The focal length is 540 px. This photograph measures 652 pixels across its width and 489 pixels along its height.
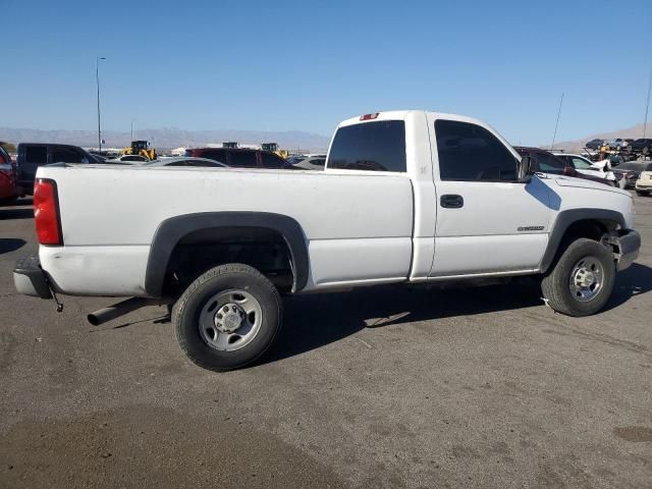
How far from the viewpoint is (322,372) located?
4.09m

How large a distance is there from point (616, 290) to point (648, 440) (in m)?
3.98

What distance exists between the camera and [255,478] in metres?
2.78

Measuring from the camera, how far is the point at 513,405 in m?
3.59

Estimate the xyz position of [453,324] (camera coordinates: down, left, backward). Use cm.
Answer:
(78, -124, -525)

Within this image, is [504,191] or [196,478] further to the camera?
[504,191]

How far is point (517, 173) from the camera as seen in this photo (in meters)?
4.98

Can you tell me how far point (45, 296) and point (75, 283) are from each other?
0.27 m

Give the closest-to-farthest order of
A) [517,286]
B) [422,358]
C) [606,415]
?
1. [606,415]
2. [422,358]
3. [517,286]

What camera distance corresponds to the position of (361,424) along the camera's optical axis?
332 centimetres

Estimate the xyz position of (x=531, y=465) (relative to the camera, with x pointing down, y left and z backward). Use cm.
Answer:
(120, -112, -293)

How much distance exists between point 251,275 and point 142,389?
1.09 m

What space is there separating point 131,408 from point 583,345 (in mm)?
3730

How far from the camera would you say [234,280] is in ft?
13.0

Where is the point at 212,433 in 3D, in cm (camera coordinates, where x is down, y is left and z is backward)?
(112, 67, -320)

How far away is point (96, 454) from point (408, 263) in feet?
8.79

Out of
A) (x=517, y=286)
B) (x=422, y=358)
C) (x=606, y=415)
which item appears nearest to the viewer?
(x=606, y=415)

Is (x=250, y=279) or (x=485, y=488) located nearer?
(x=485, y=488)

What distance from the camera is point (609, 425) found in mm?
3361

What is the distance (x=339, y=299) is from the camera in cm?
613

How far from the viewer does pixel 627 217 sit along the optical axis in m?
5.77

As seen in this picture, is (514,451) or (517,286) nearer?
(514,451)

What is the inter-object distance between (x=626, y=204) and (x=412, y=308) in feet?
8.31
